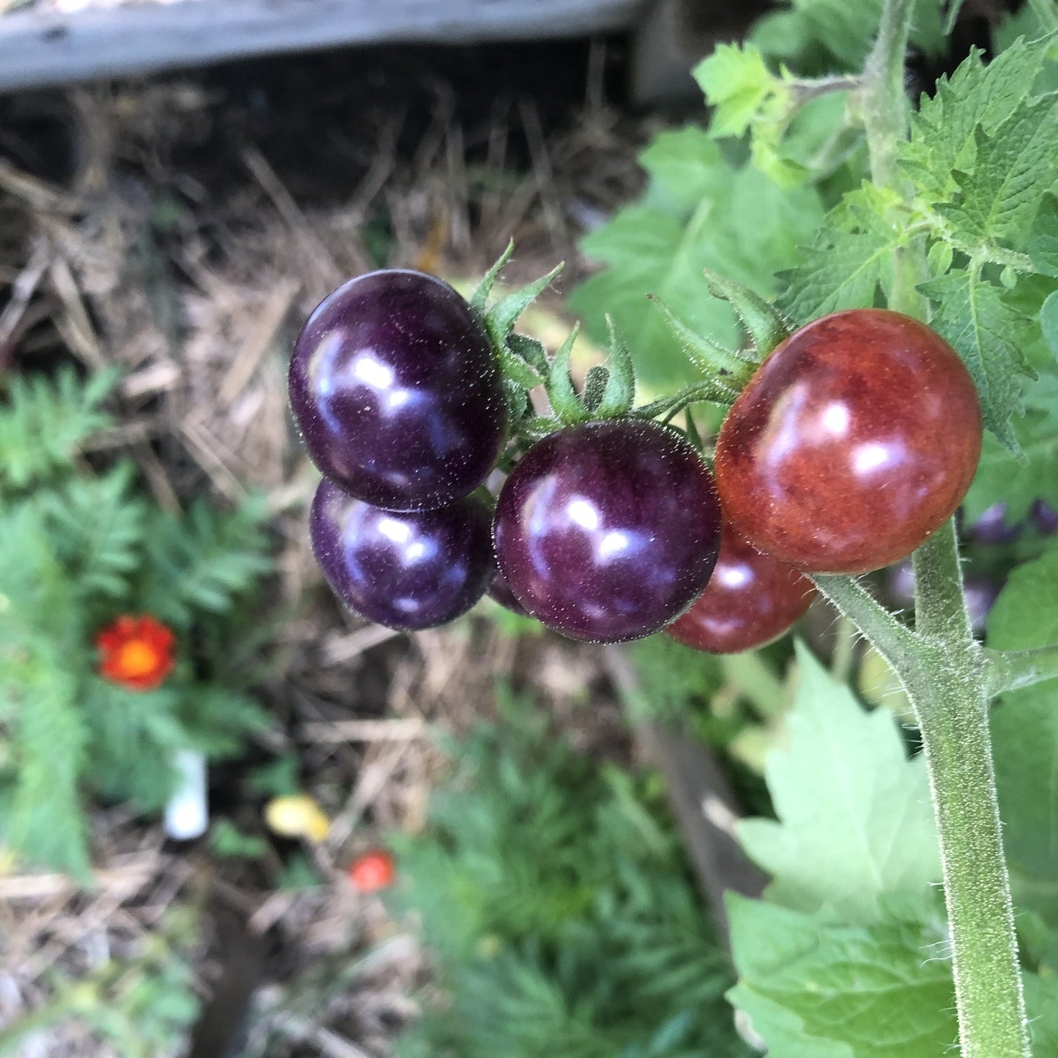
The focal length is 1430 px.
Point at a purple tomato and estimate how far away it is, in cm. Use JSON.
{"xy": [399, 390], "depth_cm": 15.1}
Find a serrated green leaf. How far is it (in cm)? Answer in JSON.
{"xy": [843, 806], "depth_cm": 23.5}
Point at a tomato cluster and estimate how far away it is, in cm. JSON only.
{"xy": [618, 477], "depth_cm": 15.1}
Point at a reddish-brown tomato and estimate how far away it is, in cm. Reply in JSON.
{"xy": [850, 442], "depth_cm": 14.5}
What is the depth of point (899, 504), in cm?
14.6
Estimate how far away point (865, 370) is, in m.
0.146
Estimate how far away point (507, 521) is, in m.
0.157
